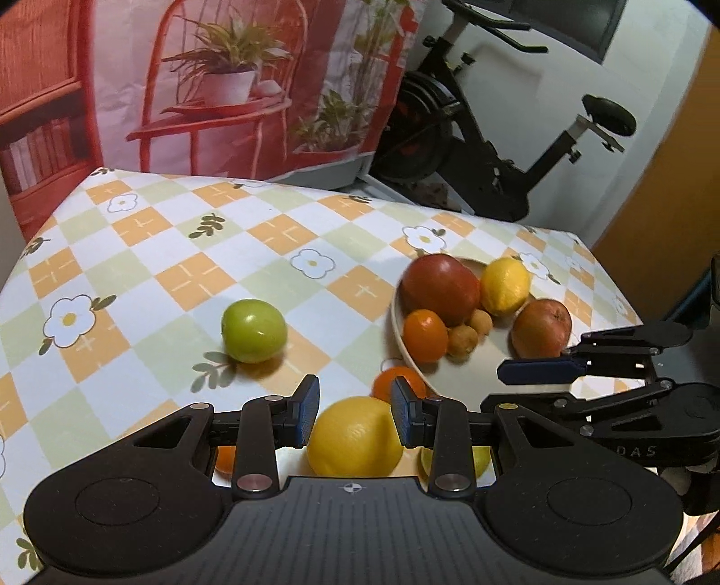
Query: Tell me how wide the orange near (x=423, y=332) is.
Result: Around 3.6 centimeters, I'd say.
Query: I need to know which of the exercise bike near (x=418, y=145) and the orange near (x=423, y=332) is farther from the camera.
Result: The exercise bike is farther.
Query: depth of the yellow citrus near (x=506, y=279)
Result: About 30.1 centimeters from the camera.
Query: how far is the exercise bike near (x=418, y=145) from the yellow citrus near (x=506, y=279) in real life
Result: Best guess: 112.3 centimeters.
